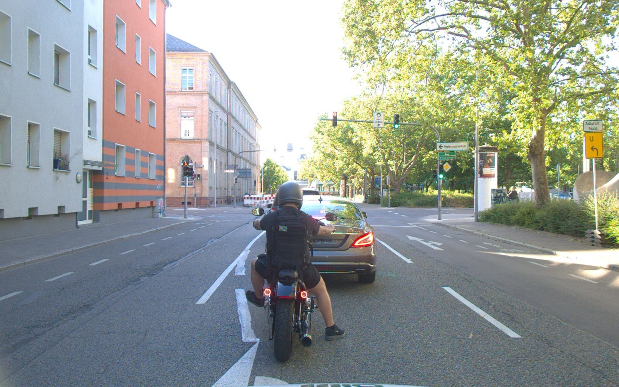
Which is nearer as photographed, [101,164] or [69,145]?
[69,145]

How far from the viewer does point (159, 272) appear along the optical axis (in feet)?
33.8

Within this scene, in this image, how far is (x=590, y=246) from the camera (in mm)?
14775

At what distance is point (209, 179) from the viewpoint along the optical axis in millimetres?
48522

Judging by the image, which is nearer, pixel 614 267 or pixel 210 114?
pixel 614 267

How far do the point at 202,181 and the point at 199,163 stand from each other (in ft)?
5.20

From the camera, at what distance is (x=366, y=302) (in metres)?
7.36

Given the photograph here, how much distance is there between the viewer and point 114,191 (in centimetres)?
2303

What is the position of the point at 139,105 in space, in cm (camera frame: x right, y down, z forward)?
(-898, -414, 2670)

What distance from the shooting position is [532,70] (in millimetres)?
18150

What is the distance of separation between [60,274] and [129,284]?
2.05 metres

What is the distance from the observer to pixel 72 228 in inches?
757

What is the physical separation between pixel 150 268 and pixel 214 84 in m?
42.6

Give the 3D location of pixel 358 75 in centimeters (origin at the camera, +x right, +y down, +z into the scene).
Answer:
(183, -454, 2161)

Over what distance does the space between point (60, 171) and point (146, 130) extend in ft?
32.9

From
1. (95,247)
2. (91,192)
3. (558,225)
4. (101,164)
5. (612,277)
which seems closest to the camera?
(612,277)

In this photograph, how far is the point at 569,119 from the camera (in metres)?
21.6

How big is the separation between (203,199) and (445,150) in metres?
25.1

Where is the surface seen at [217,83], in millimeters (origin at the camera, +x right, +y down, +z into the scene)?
(-10025, -10535, 53629)

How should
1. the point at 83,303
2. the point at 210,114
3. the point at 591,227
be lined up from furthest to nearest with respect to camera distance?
the point at 210,114, the point at 591,227, the point at 83,303

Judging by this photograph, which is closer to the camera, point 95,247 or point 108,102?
point 95,247

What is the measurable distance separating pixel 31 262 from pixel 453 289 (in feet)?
30.1

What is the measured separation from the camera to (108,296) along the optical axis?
25.9 ft
